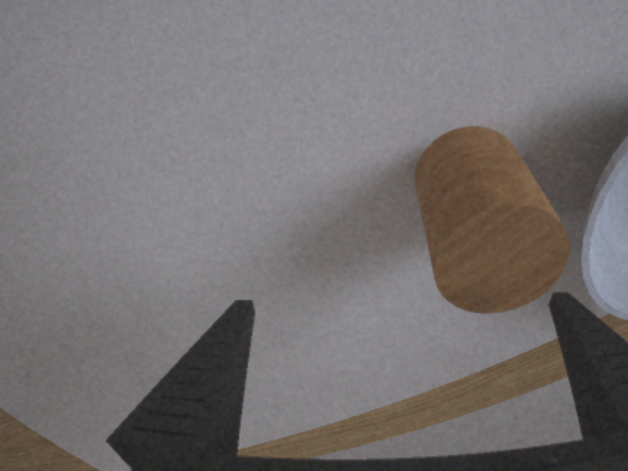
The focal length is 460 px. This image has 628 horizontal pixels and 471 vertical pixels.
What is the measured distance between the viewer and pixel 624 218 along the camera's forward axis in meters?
0.152

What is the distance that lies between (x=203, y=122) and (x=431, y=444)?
87.83 inches

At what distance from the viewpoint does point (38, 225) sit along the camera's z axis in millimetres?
178

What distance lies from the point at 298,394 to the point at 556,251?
170mm

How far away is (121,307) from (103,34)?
5.02 inches

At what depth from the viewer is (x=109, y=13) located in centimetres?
12.4

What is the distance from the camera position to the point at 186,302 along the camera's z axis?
0.654 feet

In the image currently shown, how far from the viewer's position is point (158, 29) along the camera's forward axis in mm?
127

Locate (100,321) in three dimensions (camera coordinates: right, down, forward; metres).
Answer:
(-0.109, 0.043, 0.214)

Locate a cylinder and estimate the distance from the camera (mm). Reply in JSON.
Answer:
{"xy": [488, 222], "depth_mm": 107}

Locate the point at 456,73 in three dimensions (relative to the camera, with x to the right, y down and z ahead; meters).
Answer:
(0.043, -0.050, 0.130)

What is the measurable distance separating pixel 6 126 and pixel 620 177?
0.768 ft

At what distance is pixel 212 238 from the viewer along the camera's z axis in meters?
0.176

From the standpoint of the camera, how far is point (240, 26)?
0.414ft

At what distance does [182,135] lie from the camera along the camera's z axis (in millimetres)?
150
